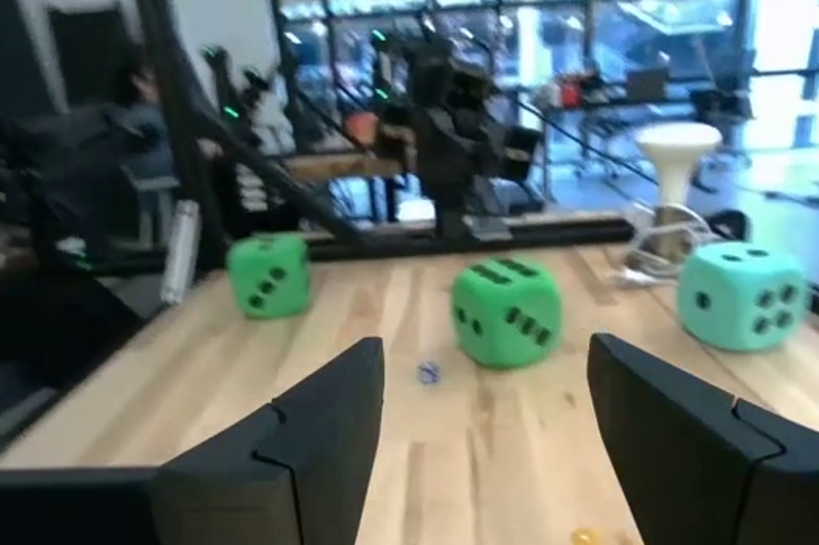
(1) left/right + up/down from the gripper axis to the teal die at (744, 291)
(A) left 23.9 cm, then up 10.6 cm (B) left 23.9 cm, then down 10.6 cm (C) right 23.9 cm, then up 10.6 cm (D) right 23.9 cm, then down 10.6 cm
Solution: (D) right 23.9 cm, then down 10.6 cm
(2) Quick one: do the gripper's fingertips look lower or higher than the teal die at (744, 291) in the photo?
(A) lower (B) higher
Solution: (A) lower
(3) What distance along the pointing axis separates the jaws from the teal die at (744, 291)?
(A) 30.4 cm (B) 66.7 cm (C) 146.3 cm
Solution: (A) 30.4 cm
